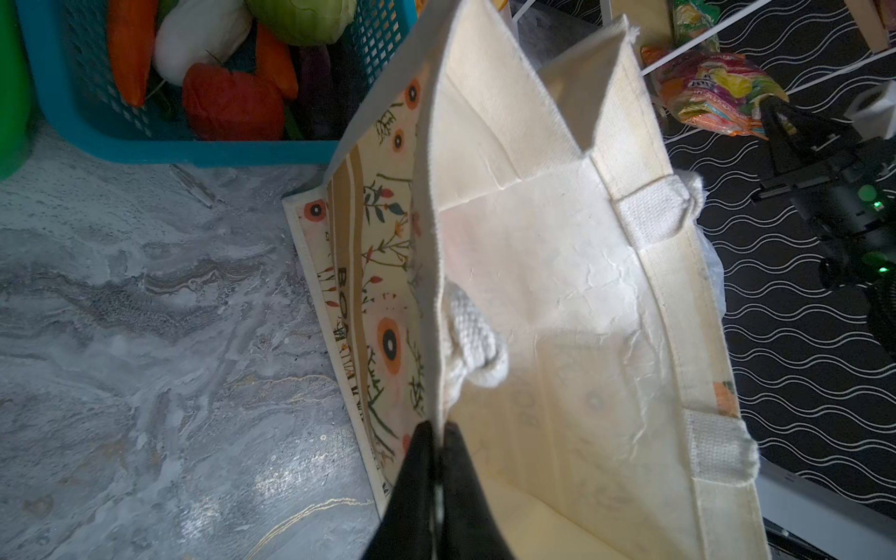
Question: Pick the item nearer the photo's right edge: the carrot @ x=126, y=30 or the green cabbage?
A. the carrot
B. the green cabbage
Answer: B

Question: Numbering the items starting from the image's left edge, which gets number 1, the green cabbage or the carrot?
A. the green cabbage
B. the carrot
Answer: B

Question: If this image were displayed mirrored, would the part of the blue basket @ x=94, y=106 show up on the left or right half?
A. left
B. right
Answer: B

Question: In a per-half count of items, which half's total, right or left, does the blue basket @ x=94, y=106 add to?
A. left
B. right
Answer: A

